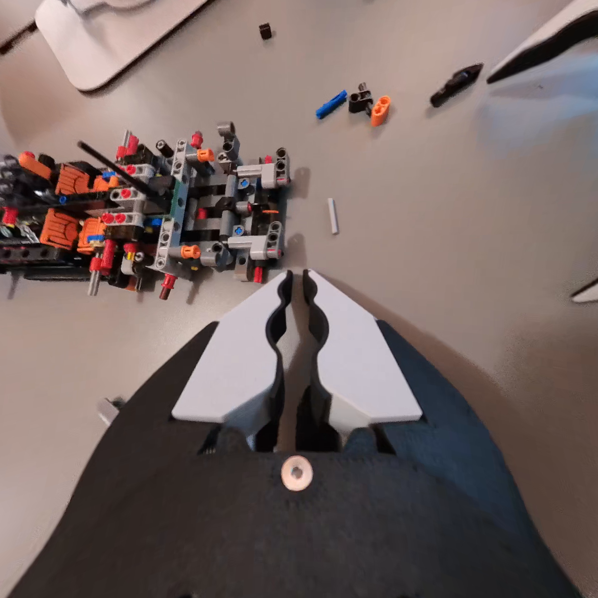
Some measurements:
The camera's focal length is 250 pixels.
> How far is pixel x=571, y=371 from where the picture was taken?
11.9 centimeters.
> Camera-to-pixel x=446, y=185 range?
14.9 centimeters.
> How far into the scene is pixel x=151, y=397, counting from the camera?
6.8 centimeters.
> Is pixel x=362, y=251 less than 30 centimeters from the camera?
Yes.
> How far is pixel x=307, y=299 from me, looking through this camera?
14.4 centimeters.
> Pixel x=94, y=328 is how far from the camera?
17.6 centimeters.
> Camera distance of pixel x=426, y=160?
15.4 centimeters.
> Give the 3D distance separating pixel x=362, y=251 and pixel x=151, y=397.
12.6 centimeters.
